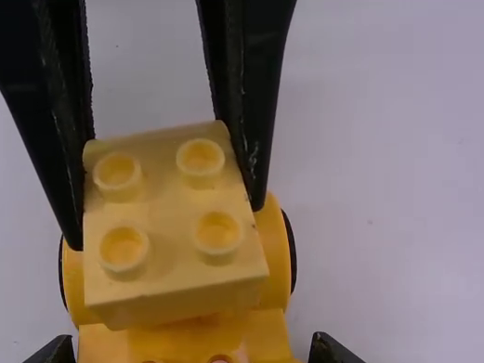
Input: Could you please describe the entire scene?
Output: Two black gripper fingers extend from the top of the view and hold a pale yellow toy brick with four round studs. Beneath the brick is a brighter yellow object with black parts at its sides. The surrounding surface is plain and greyish with a slight purple tint.
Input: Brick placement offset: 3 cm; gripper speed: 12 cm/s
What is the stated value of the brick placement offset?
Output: The stated brick placement offset is 3 cm.
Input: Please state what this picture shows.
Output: The picture shows a pale yellow toy brick with four studs held between two black gripper fingers, above a yellow object with black parts on a plain greyish surface.
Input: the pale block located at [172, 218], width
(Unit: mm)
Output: 34 millimetres or so.
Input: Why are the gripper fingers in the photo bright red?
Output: The gripper fingers are black, not bright red.
